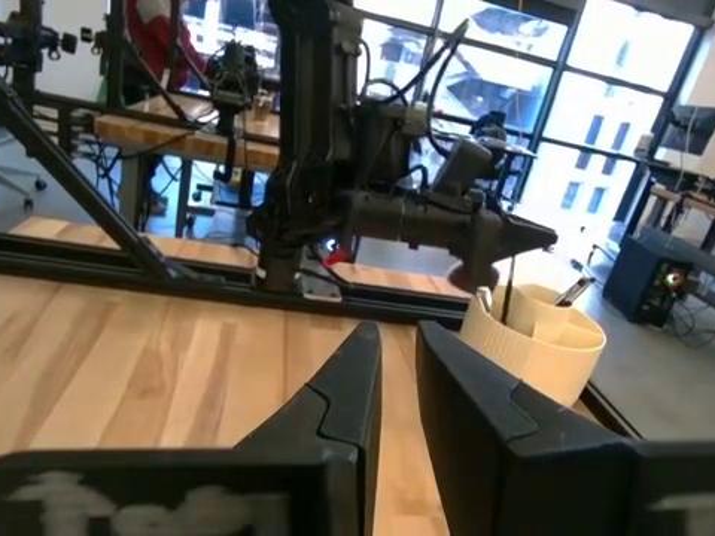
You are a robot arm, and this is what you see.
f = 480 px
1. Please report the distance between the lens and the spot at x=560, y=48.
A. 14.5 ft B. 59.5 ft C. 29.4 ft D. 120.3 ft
A
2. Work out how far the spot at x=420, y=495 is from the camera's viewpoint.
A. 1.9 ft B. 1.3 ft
B
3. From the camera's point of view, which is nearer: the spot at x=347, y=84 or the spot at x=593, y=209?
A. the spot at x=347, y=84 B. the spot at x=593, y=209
A
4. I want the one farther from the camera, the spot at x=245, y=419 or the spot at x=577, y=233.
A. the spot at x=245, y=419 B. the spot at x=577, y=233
B
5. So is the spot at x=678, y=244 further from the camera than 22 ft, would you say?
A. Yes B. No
B
